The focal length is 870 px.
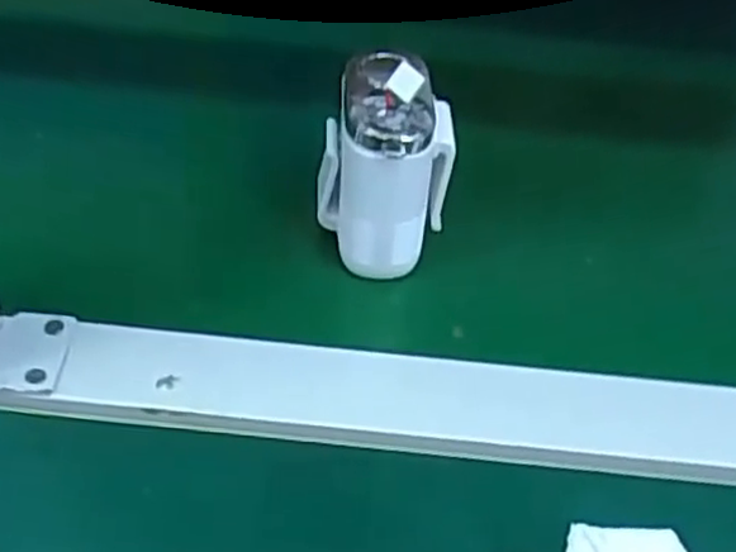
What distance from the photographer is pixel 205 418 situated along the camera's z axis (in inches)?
13.49

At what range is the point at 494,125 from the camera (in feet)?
2.526

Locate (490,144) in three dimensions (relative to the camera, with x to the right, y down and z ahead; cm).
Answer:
(10.9, -11.7, 77.4)

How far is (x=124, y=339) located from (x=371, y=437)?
0.361ft

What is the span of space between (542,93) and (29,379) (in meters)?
0.545

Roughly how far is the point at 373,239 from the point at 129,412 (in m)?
0.123

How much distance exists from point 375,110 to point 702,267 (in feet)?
1.408

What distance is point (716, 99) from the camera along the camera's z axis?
2.430ft

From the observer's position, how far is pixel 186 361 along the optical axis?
13.99 inches

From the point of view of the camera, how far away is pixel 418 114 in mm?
354

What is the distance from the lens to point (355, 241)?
38.3 cm

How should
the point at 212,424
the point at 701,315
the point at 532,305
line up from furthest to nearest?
the point at 532,305
the point at 701,315
the point at 212,424

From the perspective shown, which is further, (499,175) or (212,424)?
(499,175)

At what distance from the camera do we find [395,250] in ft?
1.255

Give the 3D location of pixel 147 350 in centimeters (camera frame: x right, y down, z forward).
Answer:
(-9.0, 3.0, 35.8)

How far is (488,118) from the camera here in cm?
76.8

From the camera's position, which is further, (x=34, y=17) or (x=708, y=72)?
(x=708, y=72)

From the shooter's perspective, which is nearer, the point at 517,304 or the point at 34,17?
the point at 34,17

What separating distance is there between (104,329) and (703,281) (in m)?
0.489

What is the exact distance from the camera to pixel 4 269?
0.486 m

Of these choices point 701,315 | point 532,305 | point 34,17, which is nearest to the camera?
point 34,17

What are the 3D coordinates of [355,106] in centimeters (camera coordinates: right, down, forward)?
(-0.5, -6.8, 35.3)

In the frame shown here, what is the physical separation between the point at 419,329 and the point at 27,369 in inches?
17.42
